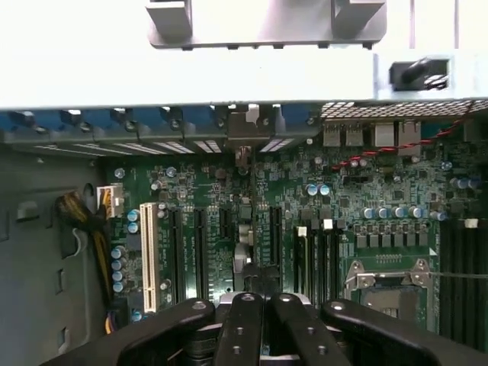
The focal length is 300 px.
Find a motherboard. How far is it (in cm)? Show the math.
Location: (351, 230)
Edge pixels: (111, 231), (441, 243)
Apparent span = sqrt((441 - 111)**2 + (243 - 231)**2) = 330 px
Physical span ~ 27.6 cm
Depth = focal length * physical span / apparent span = 300 * 27.6 / 330 = 25.1 cm
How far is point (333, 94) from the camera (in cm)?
9.6
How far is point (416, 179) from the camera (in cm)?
25.0
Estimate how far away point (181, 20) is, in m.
0.239
